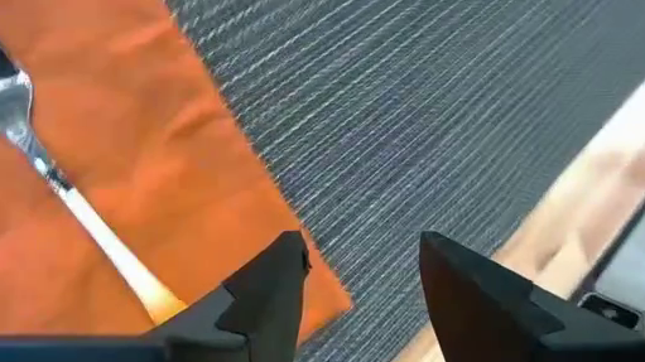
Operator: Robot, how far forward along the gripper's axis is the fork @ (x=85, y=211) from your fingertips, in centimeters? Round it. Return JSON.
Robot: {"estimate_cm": 5}
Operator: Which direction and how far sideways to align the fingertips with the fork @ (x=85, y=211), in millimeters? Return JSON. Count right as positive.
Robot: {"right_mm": -107}
